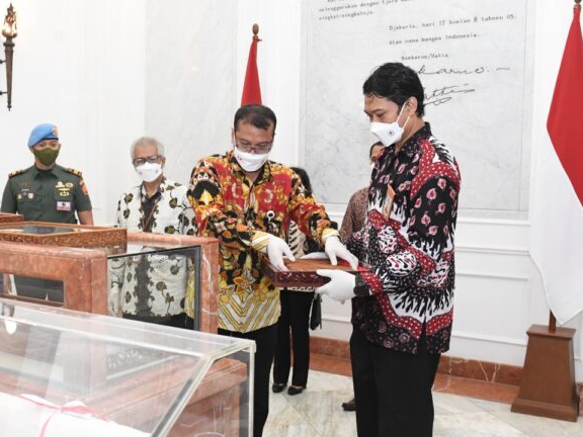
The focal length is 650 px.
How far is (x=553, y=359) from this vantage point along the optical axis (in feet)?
13.1

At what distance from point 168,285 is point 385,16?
4.24 m

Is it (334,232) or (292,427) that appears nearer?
(334,232)

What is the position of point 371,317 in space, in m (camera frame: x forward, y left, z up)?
(2.16, -0.27, -0.33)

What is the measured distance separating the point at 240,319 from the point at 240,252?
0.79 feet

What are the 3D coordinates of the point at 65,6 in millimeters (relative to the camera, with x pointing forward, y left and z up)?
(5782, 2039, 1911)

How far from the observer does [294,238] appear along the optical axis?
3.83 m

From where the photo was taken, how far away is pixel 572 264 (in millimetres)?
3978

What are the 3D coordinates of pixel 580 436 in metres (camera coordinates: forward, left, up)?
(3.65, -1.60, -1.21)

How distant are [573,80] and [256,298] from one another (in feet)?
8.76

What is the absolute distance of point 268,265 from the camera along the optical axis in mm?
2192

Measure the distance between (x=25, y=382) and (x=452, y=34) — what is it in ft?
14.5

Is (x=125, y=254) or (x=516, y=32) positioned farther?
(x=516, y=32)

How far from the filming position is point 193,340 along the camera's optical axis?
36.1 inches

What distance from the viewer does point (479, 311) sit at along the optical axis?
4762mm

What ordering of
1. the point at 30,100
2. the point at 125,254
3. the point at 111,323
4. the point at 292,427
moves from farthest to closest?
1. the point at 30,100
2. the point at 292,427
3. the point at 125,254
4. the point at 111,323

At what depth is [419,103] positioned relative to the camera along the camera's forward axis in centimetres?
214

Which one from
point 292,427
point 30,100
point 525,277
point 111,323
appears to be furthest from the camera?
point 30,100

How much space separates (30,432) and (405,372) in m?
1.39

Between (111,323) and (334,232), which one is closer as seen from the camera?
(111,323)

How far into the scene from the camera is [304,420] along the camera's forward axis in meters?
3.79

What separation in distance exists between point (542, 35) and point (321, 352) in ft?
9.47

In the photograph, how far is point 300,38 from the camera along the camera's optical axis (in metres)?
5.40
